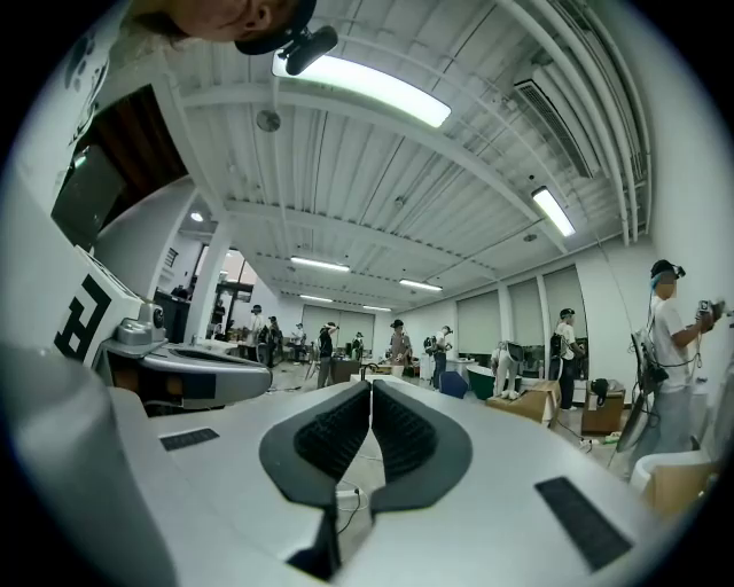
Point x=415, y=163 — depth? 1.60 m
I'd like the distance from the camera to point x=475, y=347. 4.30 m
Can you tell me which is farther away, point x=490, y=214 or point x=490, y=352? point x=490, y=352
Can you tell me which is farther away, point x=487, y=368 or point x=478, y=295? point x=478, y=295
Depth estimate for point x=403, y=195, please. 2.08 m
